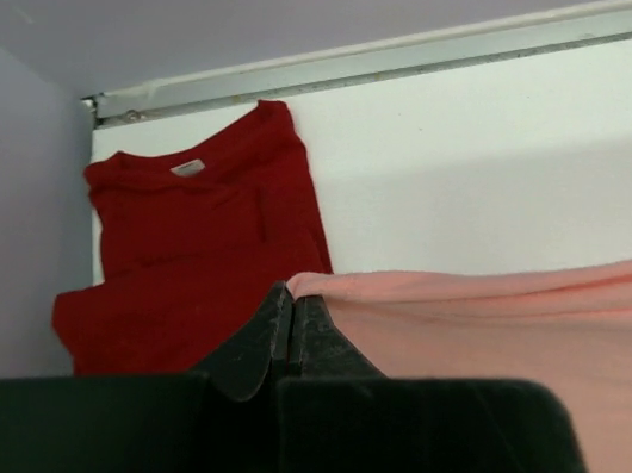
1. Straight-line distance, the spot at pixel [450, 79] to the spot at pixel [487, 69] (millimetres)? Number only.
31
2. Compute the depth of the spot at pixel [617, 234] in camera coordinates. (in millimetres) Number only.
347
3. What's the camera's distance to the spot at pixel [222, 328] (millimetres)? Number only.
347
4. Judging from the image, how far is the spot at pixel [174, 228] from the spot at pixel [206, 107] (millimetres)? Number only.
126
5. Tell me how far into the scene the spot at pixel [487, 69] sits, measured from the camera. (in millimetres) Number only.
392
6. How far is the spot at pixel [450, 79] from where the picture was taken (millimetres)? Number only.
396
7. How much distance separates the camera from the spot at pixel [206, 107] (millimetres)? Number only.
440
